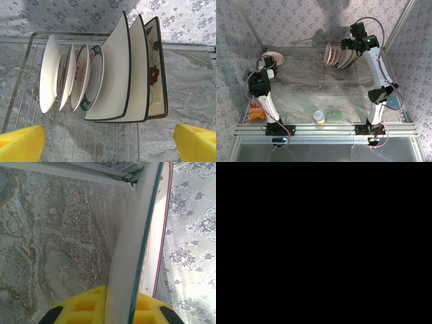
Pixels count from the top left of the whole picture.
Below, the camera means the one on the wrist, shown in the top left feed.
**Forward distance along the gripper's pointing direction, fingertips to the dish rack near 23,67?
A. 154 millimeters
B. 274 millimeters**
B

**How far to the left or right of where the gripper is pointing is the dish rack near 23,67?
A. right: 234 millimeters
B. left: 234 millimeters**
B

